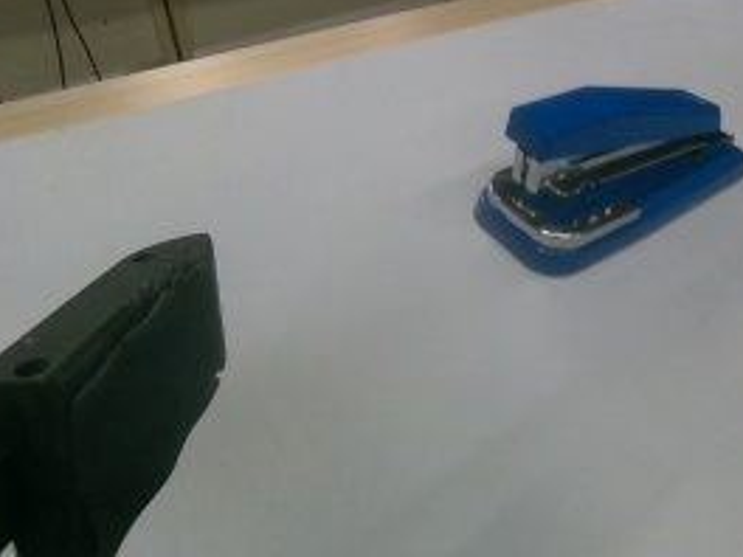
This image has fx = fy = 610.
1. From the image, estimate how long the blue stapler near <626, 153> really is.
~4.4 inches
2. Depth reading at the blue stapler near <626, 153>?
~10.2 inches
